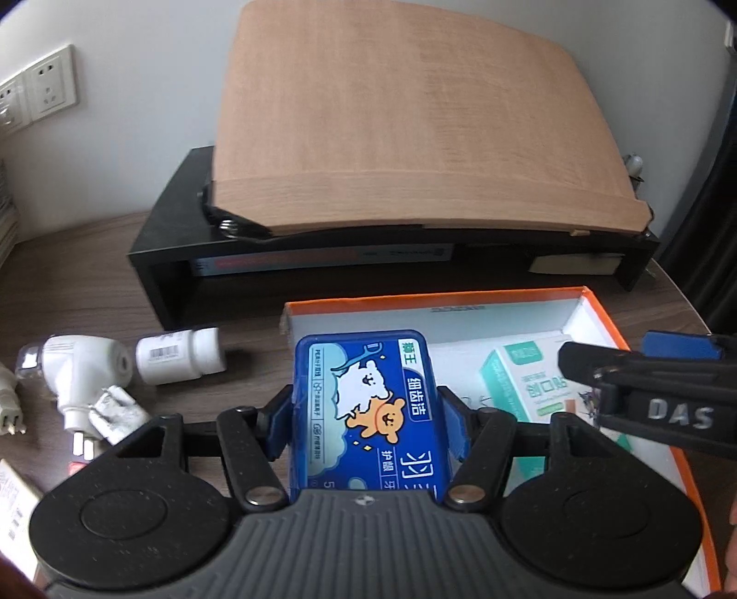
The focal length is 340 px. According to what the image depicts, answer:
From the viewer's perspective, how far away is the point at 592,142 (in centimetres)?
25.4

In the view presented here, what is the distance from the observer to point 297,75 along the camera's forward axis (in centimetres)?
20.8

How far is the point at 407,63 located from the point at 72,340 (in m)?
0.318

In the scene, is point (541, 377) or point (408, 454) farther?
point (541, 377)

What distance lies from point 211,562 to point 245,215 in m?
0.168

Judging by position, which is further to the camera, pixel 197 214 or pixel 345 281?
pixel 345 281

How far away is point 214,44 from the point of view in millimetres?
242

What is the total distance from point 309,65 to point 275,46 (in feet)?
0.130

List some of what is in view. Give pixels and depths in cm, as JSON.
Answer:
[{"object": "orange-rimmed white cardboard box", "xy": [594, 304], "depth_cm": 22.0}, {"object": "blue floss-pick box", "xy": [369, 406], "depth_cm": 12.3}, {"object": "white pill bottle", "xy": [182, 357], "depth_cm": 18.5}, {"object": "tilted wooden board", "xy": [415, 138], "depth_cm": 21.5}, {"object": "black desk riser", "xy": [166, 249], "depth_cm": 18.1}]

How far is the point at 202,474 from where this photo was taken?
0.533 ft

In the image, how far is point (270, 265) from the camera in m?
0.277

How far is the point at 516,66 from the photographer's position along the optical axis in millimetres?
251

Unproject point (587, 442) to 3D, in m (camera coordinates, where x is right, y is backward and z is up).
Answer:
(0.062, -0.078, -0.036)

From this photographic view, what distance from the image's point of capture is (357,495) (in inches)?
2.40

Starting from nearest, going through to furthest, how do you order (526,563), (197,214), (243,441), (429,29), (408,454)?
(526,563)
(243,441)
(408,454)
(197,214)
(429,29)

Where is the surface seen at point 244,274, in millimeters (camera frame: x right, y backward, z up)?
(-104, -278, 34)

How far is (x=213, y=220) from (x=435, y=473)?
0.177 m

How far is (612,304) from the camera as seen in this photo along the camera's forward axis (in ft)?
0.966
